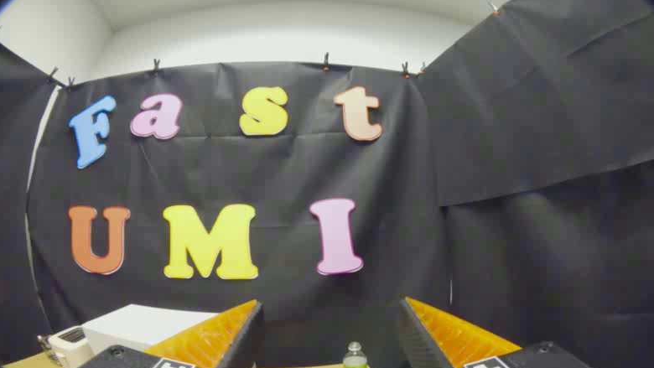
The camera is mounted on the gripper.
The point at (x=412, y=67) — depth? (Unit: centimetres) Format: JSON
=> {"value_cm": 125.4}
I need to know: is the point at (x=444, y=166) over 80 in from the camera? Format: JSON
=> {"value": false}
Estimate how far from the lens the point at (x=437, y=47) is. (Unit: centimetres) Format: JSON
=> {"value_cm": 186.0}
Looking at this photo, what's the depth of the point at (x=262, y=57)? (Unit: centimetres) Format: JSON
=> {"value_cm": 115.3}
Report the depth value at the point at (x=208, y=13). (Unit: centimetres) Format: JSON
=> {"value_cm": 147.3}
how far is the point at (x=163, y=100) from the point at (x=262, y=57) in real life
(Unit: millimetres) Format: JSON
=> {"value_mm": 530}
